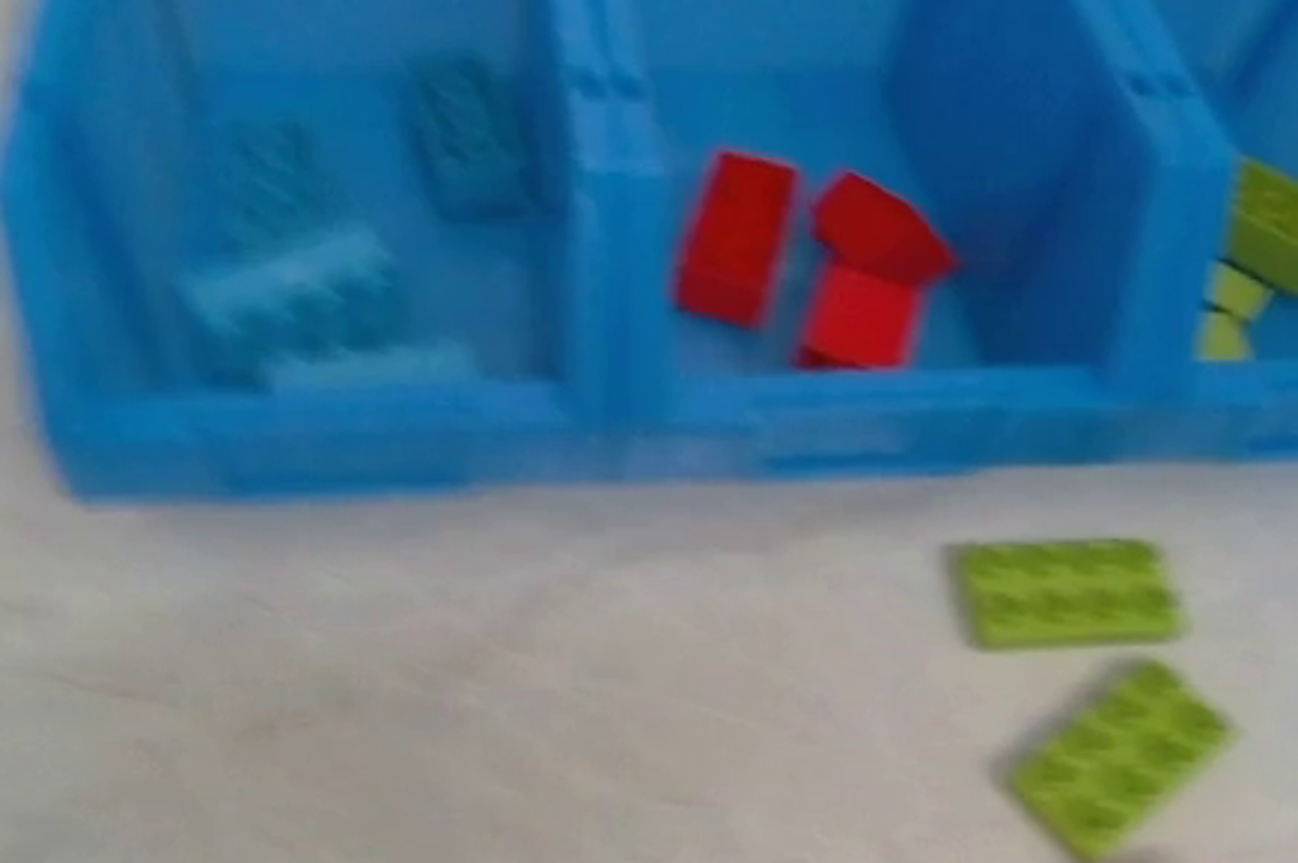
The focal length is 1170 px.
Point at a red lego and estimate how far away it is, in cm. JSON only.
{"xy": [730, 254], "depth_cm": 39.4}
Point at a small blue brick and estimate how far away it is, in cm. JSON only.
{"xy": [465, 129], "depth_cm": 43.0}
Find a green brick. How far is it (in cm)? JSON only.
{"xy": [1114, 766], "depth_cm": 32.2}
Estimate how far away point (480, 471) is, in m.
0.34
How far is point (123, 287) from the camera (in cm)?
34.1
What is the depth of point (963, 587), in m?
0.36
